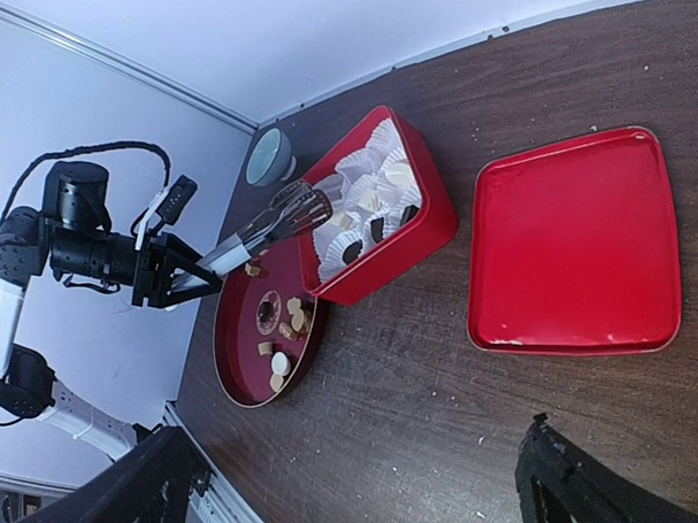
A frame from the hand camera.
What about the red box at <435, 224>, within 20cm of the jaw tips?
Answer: nope
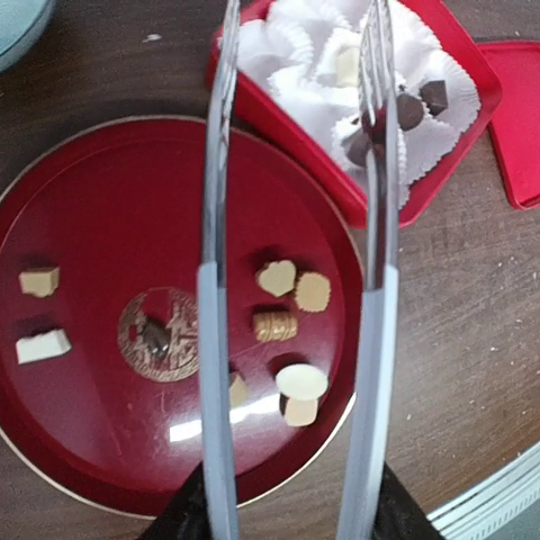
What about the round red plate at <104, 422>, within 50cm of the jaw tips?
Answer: yep
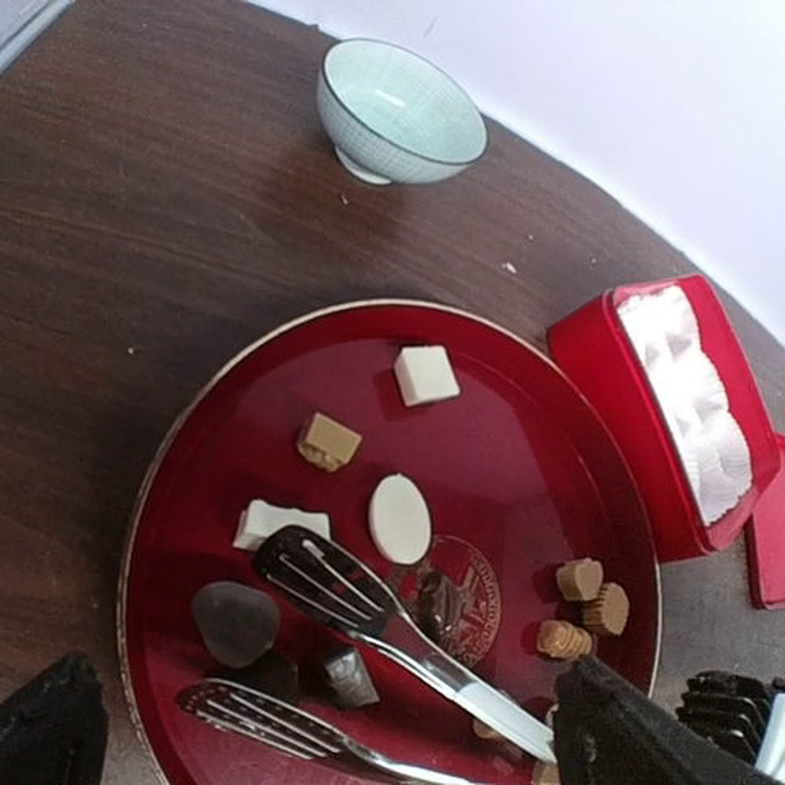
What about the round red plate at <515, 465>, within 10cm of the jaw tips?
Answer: nope
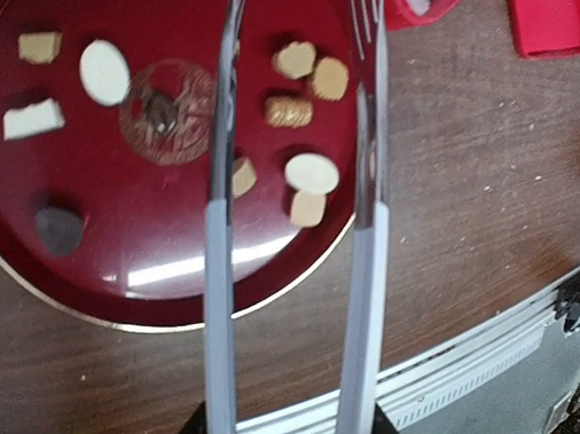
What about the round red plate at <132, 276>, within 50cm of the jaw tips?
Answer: yep
